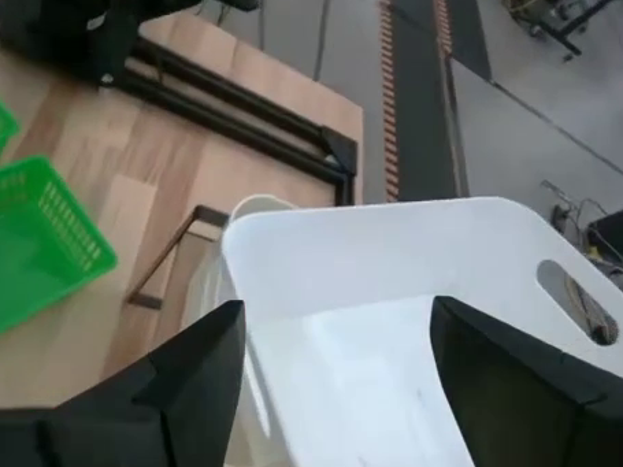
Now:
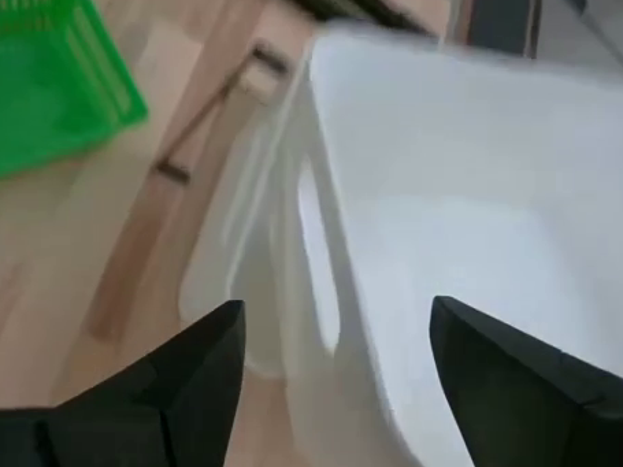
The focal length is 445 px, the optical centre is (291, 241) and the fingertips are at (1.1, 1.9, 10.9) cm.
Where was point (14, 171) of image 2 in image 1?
[6, 331]
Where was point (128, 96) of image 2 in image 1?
[97, 248]
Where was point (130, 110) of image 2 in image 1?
[101, 258]
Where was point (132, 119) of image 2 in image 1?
[103, 266]
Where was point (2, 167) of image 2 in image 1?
out of view
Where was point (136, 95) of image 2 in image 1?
[104, 246]
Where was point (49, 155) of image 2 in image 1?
[36, 312]
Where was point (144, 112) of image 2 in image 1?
[113, 259]
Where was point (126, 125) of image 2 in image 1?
[98, 272]
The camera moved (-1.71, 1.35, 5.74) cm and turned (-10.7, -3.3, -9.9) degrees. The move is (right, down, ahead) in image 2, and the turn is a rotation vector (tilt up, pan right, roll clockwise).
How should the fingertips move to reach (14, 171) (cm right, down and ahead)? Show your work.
Same point in image 1: (6, 331)
Lens distortion: small
Without the rotation = (6, 331) rotated by (10.7, 3.3, 9.9) degrees = (40, 200)
Parallax in y = 200 - 171 = 29 px
Pixels from centre = 200 - 241 = -41 px
Depth = (focal length × move down - pixels from centre × move ahead) / parallax = (445 × 1.35 - (-41) × 5.74) / 29 = (600.75 - (-235.34)) / 29 = 836.09 / 29 = 28.8 cm
Right of the camera ≈ -18.1 cm
Down from the camera ≈ -4.6 cm
From the fingertips = (right, down, depth) - fingertips = (-18.1, -4.6, 28.8) - (1.1, 1.9, 10.9) = (-19.2, -6.5, 17.9) cm
Is that point where the fingertips would close? no
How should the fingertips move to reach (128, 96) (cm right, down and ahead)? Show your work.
Same point in image 1: (97, 248)
Lens distortion: small
Without the rotation = (97, 248) rotated by (10.7, 3.3, 9.9) degrees = (132, 134)
Parallax in y = 134 - 96 = 38 px
Pixels from centre = 134 - 241 = -107 px
Depth = (focal length × move down - pixels from centre × move ahead) / parallax = (445 × 1.35 - (-107) × 5.74) / 38 = (600.75 - (-614.18)) / 38 = 1214.93 / 38 = 32.0 cm
Right of the camera ≈ -11.9 cm
Down from the camera ≈ -10.6 cm
From the fingertips = (right, down, depth) - fingertips = (-11.9, -10.6, 32.0) - (1.1, 1.9, 10.9) = (-13.0, -12.5, 21.1) cm
Is that point where the fingertips would close? no
